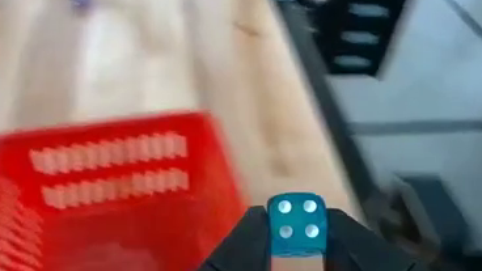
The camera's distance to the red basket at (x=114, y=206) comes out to twenty-five centimetres.
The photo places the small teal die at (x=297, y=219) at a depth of ten centimetres.
